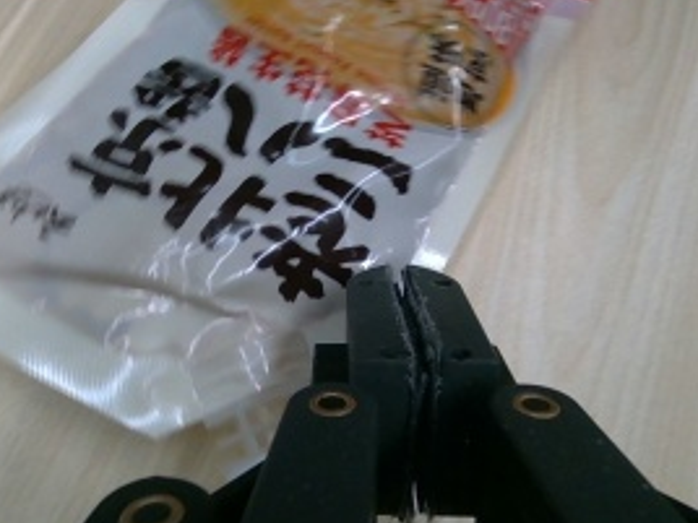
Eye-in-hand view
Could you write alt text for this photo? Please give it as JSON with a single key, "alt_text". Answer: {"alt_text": "Close-up of a black gripper near a glossy plastic food packet with large black characters on a light wood-grain surface"}
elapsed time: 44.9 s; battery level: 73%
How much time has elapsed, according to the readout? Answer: The elapsed time is 44.9 s.
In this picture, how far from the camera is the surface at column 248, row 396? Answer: It's about 4.1 inches away.
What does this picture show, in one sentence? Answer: A black robotic gripper with its jaws closed is in front of a shiny plastic food packet with bold black and red East Asian lettering, lying on a pale wood-grain surface.
